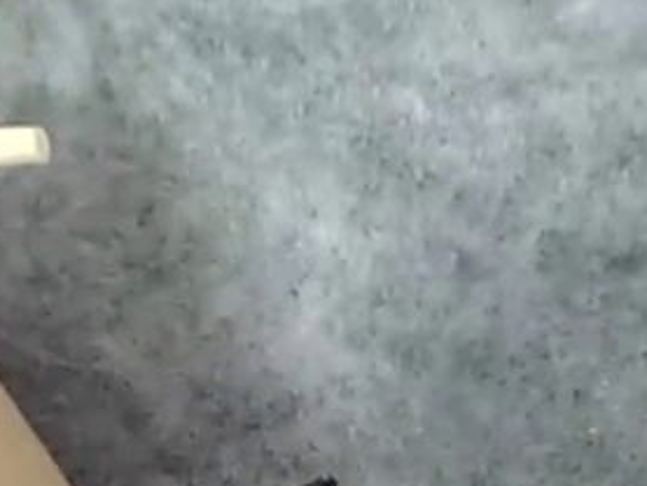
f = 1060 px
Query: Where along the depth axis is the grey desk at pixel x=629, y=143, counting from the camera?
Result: Roughly 14.4 centimeters from the viewpoint.
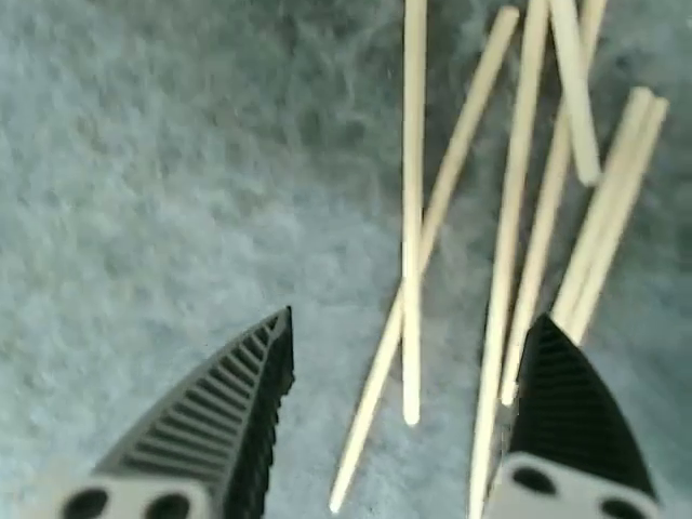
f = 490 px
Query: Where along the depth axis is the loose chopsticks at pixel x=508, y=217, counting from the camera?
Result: Roughly 15.0 centimeters from the viewpoint.
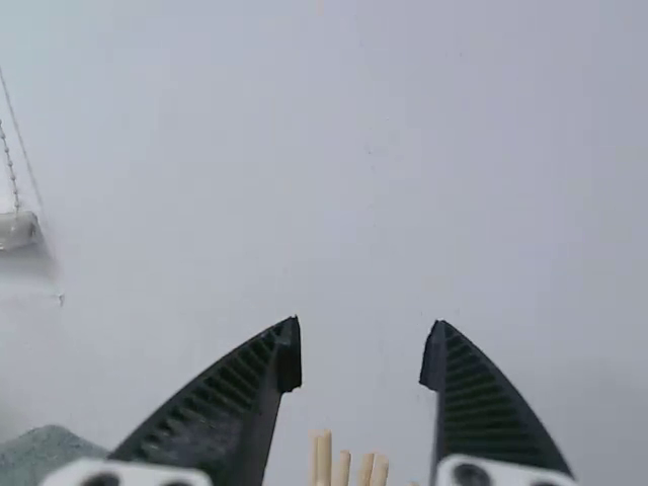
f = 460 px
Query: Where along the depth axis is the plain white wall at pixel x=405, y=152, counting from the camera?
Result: Roughly 28.1 centimeters from the viewpoint.
